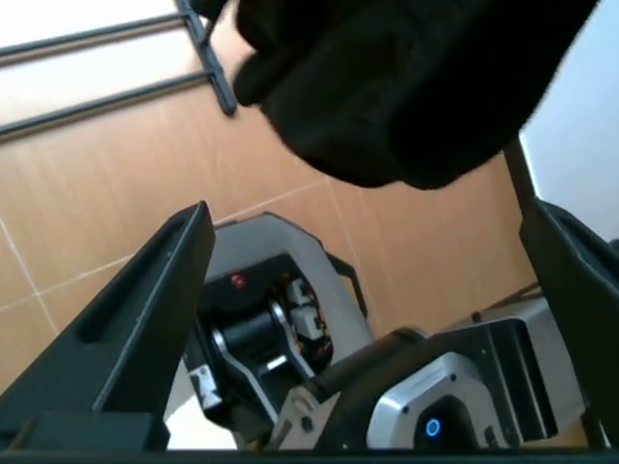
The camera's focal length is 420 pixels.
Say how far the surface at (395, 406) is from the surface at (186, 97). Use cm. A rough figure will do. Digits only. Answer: 102
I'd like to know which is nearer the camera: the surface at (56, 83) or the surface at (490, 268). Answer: surface at (56, 83)
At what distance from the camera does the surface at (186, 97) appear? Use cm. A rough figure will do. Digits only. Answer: 115
